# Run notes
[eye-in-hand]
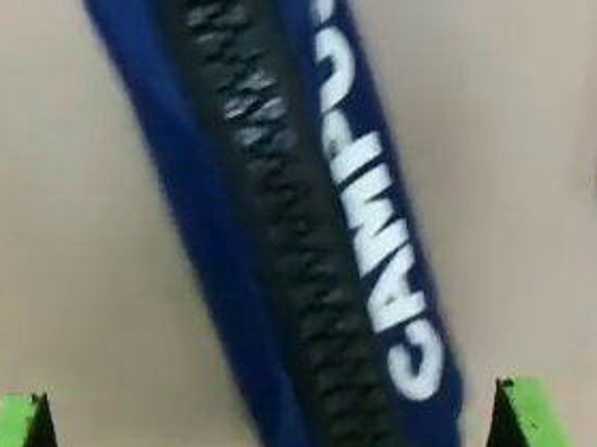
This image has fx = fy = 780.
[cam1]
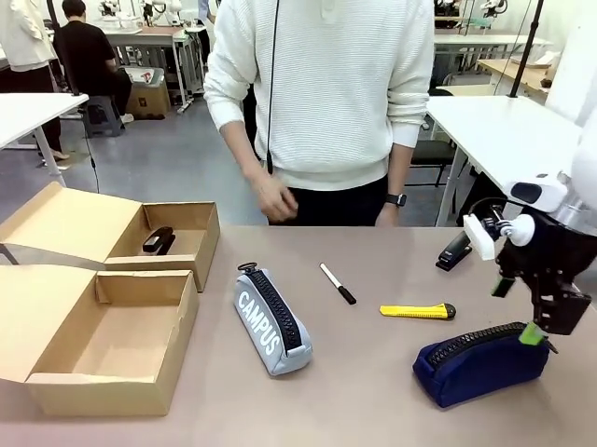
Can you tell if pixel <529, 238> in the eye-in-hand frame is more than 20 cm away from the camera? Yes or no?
Yes.
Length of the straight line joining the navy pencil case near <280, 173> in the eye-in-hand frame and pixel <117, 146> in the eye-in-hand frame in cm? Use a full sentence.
The navy pencil case near <280, 173> in the eye-in-hand frame and pixel <117, 146> in the eye-in-hand frame sit about 11.1 cm from each other.
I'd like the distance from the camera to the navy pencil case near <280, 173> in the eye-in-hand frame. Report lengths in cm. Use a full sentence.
The distance between the camera and the navy pencil case near <280, 173> in the eye-in-hand frame comes out to 18.4 cm.
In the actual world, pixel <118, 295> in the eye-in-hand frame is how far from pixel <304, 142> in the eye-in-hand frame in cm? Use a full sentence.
The direct distance between pixel <118, 295> in the eye-in-hand frame and pixel <304, 142> in the eye-in-hand frame works out to 13.6 cm.
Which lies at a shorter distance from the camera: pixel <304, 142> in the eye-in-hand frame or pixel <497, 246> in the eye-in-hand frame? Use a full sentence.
When pixel <304, 142> in the eye-in-hand frame and pixel <497, 246> in the eye-in-hand frame are compared by distance to the camera, the closer is pixel <304, 142> in the eye-in-hand frame.
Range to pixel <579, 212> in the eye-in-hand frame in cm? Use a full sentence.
Pixel <579, 212> in the eye-in-hand frame lies at roughly 28.6 cm from the camera.
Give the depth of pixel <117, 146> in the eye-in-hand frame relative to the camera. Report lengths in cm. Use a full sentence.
Seen from the camera, pixel <117, 146> in the eye-in-hand frame lies at a depth of 27.5 cm.
